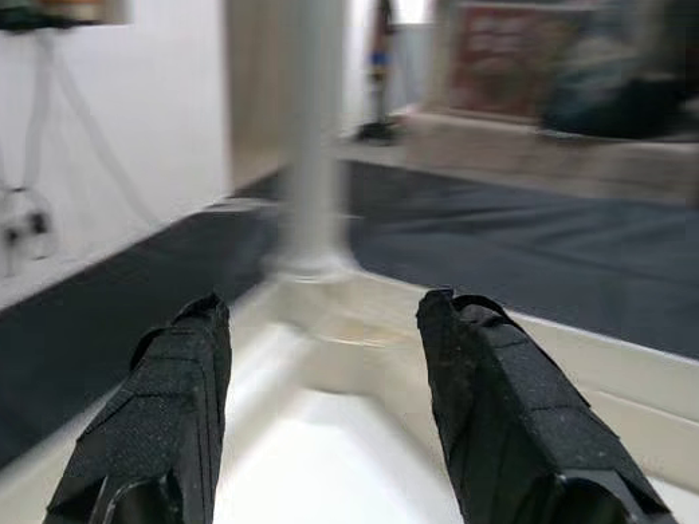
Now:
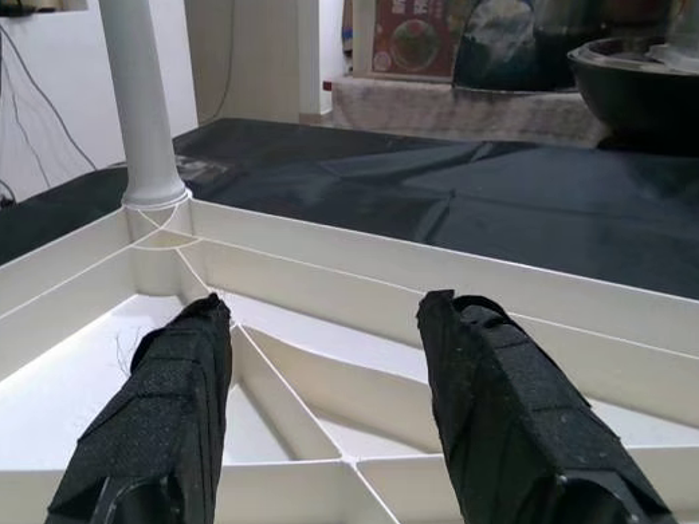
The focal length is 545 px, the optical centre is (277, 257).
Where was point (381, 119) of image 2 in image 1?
[453, 158]
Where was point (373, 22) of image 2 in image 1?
[451, 57]
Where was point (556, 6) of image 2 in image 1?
[655, 51]
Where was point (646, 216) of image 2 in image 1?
out of view
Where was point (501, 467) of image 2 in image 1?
on the gripper
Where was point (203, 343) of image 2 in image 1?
on the gripper
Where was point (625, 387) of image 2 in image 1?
out of view
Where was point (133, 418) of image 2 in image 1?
on the gripper
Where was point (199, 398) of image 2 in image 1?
on the gripper
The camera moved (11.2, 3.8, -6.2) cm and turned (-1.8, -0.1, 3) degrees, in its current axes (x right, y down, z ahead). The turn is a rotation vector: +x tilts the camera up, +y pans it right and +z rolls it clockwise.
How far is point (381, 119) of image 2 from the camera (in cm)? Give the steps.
In image 1: (453, 158)
Lens distortion: small
With the camera's turn undone = (453, 158) rotated by (1.8, 0.1, -3) degrees = (449, 131)
Parallax in x = 449 - 381 = 68 px
Pixels from centre = 449 - 277 = 172 px
Depth = (focal length × move right - pixels from centre × move ahead) / parallax = (545 × 11.2 - 172 × (-6.2)) / 68 = (6104 - (-1066.4)) / 68 = 7170.4 / 68 = 105.4 cm
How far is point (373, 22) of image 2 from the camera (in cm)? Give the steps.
In image 1: (451, 57)
Lens distortion: small
With the camera's turn undone = (451, 57) rotated by (1.8, 0.1, -3) degrees = (443, 28)
Parallax in x = 443 - 373 = 70 px
Pixels from centre = 443 - 277 = 166 px
Depth = (focal length × move right - pixels from centre × move ahead) / parallax = (545 × 11.2 - 166 × (-6.2)) / 70 = (6104 - (-1029.2)) / 70 = 7133.2 / 70 = 101.9 cm
